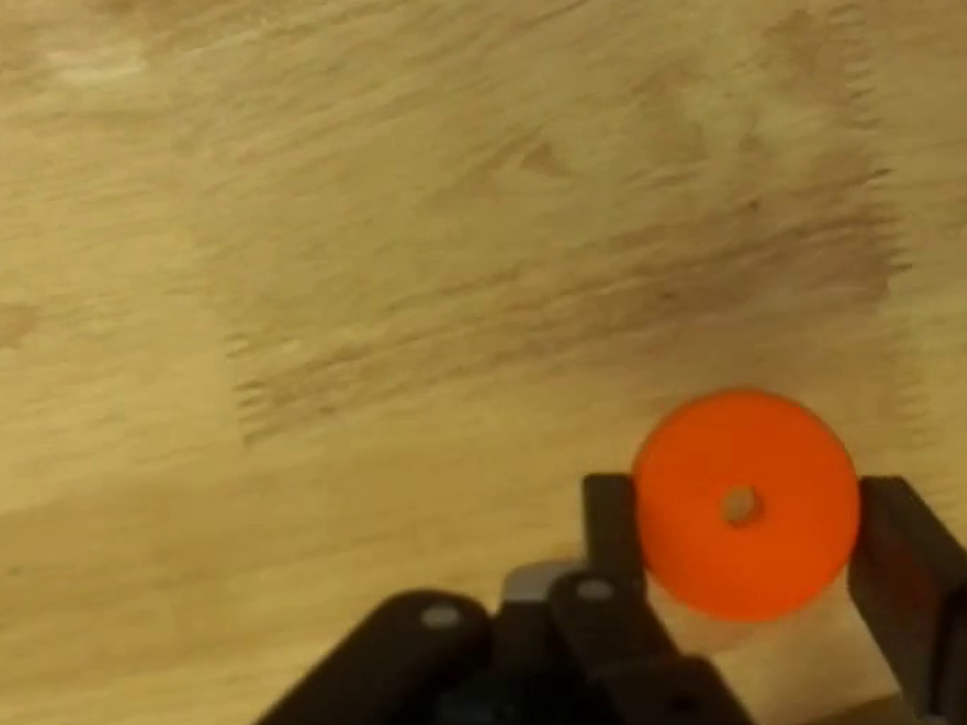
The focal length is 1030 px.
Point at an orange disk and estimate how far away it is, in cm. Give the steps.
Pixel: (748, 564)
Opposite edges: (746, 389), (746, 621)
Size in pixels = 621 − 389 = 232 px
True size ≈ 3.5 cm
Distance = focal length × true size ÷ size in pixels = 1030 × 3.5 ÷ 232 = 15.5 cm
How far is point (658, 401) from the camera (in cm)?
20.5
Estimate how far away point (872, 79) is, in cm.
20.1
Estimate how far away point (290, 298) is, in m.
0.202
